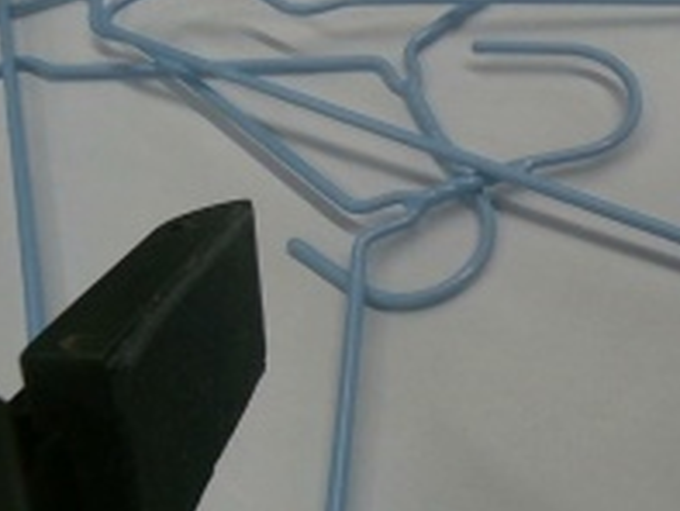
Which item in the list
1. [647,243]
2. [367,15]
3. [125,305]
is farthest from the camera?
[367,15]

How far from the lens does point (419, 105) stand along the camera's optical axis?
249mm

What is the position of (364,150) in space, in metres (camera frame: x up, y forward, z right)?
(0.035, 0.247, 0.009)

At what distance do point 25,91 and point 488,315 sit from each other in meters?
0.20

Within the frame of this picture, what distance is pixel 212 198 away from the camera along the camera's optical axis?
25.1cm

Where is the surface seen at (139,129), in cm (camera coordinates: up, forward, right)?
(4.5, 27.6, -6.8)

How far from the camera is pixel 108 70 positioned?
0.30 meters

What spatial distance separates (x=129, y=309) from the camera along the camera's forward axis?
0.08m

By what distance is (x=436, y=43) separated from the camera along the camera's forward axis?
267 millimetres

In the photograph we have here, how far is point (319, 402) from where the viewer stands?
0.664 ft

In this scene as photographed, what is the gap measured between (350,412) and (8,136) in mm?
173

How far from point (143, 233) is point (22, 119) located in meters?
0.08

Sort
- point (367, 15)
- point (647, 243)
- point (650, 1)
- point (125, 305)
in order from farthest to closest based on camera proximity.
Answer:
point (367, 15), point (650, 1), point (647, 243), point (125, 305)

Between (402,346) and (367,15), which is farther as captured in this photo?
(367,15)

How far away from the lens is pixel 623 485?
0.17m

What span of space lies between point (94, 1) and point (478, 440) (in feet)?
0.80

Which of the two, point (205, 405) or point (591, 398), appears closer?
point (205, 405)

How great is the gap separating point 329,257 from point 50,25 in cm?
17.6

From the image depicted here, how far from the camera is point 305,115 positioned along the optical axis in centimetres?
26.2

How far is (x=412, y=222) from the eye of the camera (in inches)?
8.87

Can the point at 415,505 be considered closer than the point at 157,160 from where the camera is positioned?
Yes

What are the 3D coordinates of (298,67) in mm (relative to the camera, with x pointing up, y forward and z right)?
(68, 273, -14)
